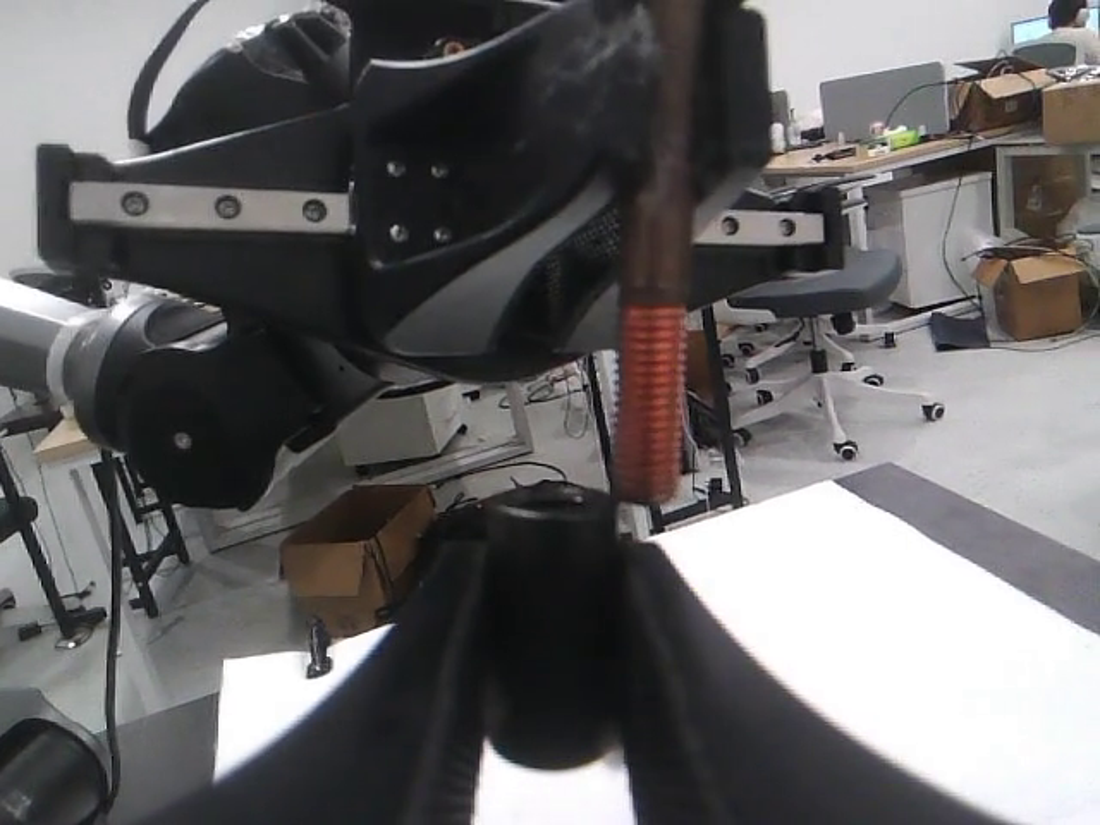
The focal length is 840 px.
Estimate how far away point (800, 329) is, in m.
3.181
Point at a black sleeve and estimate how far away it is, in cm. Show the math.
Pixel: (550, 628)
Edges: (552, 483), (552, 769)
Apparent size = 769 - 483 = 286 px
Physical size ≈ 3.5 cm
Depth = focal length × physical size / apparent size = 840 × 3.5 / 286 = 10.3 cm
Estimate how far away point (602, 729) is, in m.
0.106
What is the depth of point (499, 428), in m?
3.463
